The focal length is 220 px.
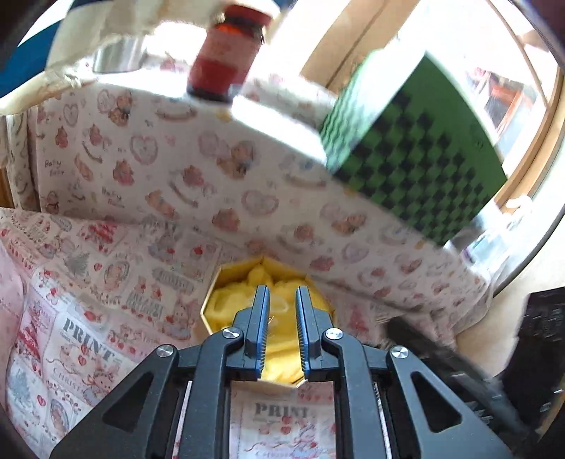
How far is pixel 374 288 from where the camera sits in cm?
31.2

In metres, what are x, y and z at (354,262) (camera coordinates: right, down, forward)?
(0.096, 0.035, 0.274)

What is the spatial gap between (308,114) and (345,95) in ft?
0.188

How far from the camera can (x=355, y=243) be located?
9.77 inches

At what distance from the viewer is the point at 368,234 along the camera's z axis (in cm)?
23.7

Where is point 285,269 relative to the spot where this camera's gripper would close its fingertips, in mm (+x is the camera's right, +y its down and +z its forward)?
(5, 0, 92)

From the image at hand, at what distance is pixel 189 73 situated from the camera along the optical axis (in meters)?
0.148

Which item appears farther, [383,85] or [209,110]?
[209,110]

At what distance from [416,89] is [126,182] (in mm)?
289

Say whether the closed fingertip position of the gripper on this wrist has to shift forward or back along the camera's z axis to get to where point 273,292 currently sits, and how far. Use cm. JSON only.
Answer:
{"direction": "forward", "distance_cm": 7.8}

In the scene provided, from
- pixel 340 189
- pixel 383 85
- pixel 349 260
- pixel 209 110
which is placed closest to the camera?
pixel 383 85

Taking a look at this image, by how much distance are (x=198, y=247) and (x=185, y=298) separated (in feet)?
0.219

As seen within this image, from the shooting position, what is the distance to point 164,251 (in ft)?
0.682

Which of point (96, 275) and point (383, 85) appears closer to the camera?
point (383, 85)

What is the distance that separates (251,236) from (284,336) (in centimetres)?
11.6

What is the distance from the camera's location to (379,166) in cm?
15.4

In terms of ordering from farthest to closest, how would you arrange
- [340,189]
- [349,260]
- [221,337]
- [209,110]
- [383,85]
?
1. [349,260]
2. [340,189]
3. [209,110]
4. [383,85]
5. [221,337]

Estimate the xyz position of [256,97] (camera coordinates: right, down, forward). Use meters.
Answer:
(-0.030, -0.174, 0.231)

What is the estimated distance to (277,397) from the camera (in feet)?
0.509

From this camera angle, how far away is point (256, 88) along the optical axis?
0.223 m

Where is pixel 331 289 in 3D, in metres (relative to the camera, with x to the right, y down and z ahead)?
(0.072, 0.076, 0.297)

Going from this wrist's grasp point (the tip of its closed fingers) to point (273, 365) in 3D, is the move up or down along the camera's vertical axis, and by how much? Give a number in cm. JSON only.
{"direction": "down", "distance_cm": 6.9}

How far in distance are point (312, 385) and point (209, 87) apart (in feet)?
0.987

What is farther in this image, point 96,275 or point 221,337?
point 96,275

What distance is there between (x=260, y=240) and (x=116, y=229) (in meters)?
0.181

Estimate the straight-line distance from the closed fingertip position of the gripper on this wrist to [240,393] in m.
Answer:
0.105

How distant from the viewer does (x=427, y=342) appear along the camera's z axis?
111 mm
